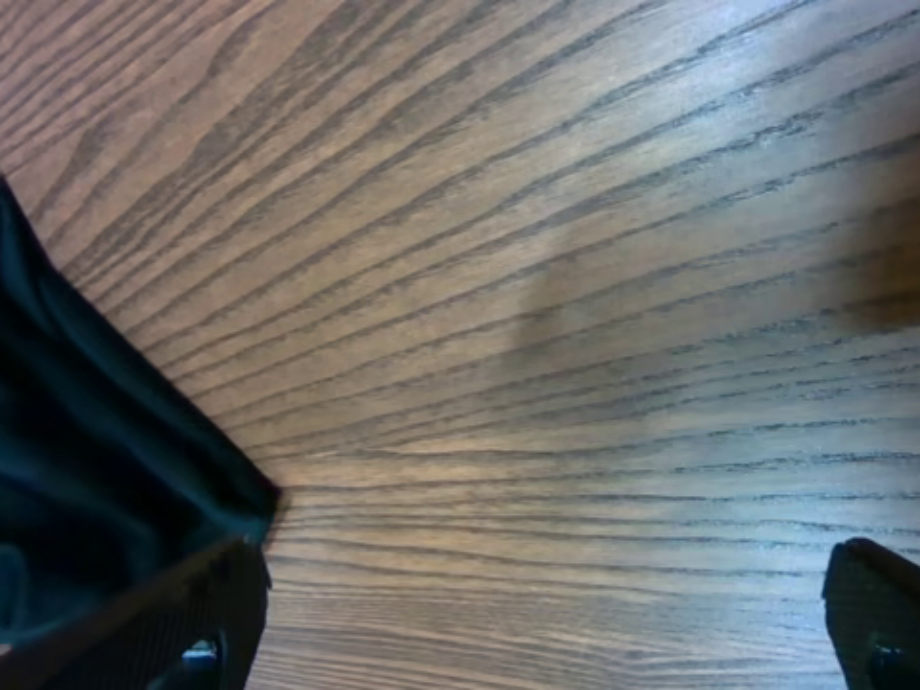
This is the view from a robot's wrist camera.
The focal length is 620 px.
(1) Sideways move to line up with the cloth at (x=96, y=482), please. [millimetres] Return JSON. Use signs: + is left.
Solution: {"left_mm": 154}
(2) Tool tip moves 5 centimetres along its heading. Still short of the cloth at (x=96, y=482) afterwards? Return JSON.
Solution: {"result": true}
